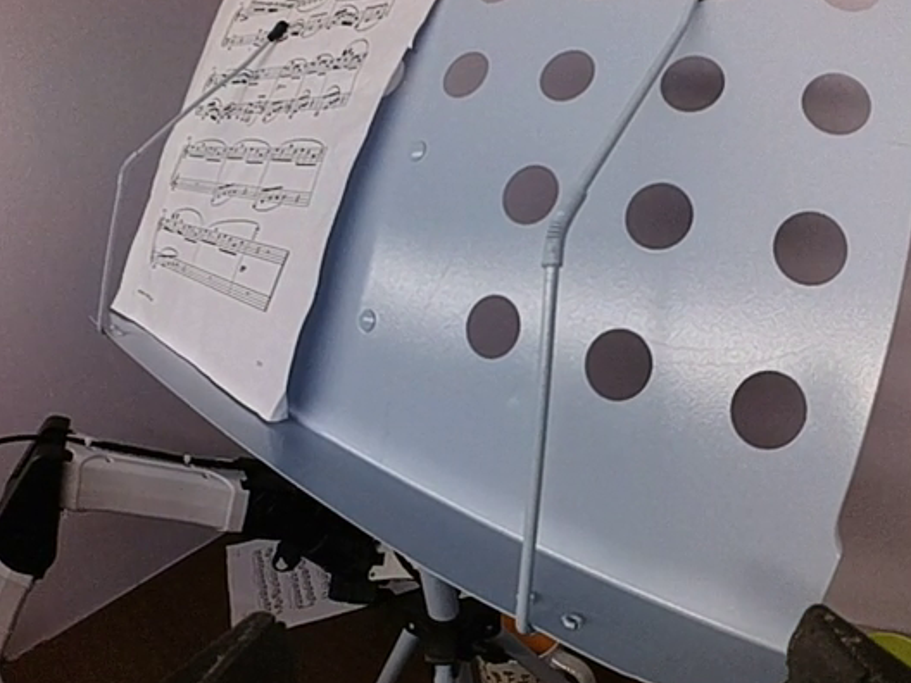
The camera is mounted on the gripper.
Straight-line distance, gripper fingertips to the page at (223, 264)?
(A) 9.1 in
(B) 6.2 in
(A)
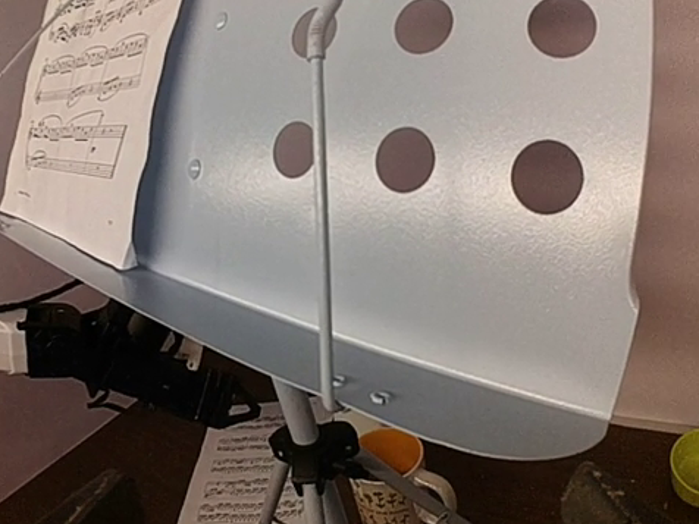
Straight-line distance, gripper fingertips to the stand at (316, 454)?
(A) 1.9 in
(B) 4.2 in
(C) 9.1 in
(C)
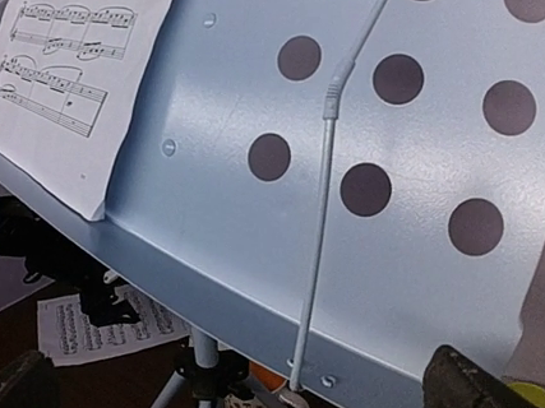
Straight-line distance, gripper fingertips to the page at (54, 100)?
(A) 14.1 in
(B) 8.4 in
(B)
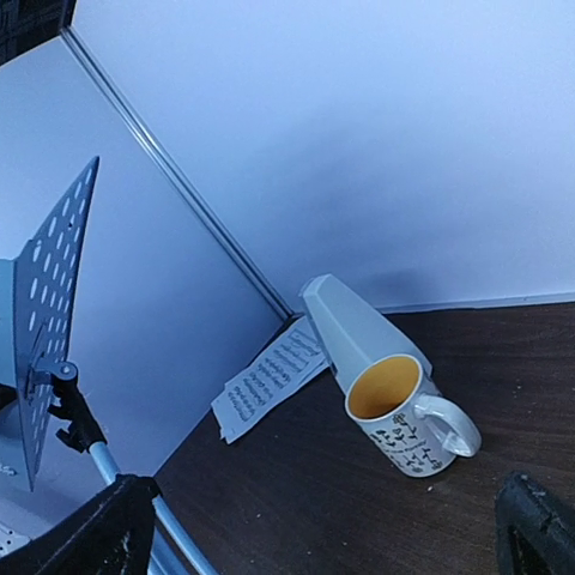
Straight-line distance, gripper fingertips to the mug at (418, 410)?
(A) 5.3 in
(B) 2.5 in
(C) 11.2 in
(C)
